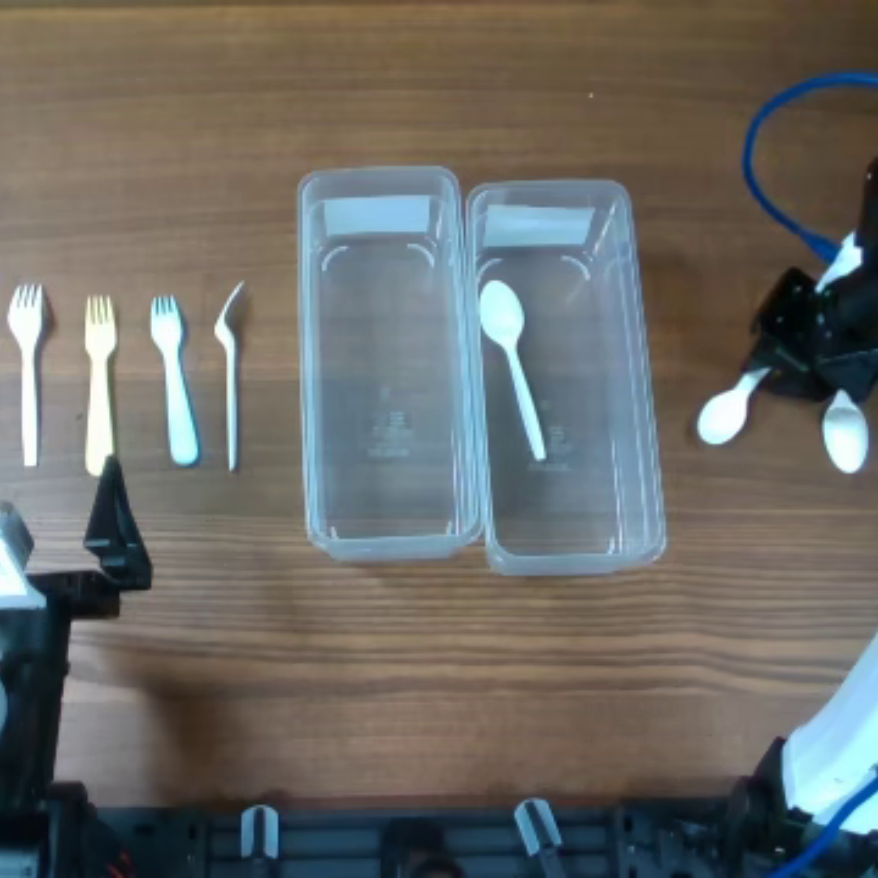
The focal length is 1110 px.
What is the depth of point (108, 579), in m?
0.72
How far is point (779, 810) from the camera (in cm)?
68.9
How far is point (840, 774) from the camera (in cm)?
64.6
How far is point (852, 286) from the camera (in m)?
0.79
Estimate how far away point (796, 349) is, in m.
0.85
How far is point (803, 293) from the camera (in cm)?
86.5
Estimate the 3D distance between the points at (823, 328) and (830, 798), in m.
0.34
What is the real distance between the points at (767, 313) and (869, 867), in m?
0.40
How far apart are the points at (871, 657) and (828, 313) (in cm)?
29.2
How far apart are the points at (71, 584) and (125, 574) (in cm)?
4.4
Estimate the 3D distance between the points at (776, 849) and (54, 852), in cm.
43.9
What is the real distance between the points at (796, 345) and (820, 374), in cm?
2.9
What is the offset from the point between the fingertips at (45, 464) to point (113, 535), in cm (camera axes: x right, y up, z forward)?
6.1, -4.2, -6.5
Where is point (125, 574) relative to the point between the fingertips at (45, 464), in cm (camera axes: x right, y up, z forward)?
6.3, -6.9, -3.8
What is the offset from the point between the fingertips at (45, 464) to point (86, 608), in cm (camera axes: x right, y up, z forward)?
3.8, -9.1, -3.9
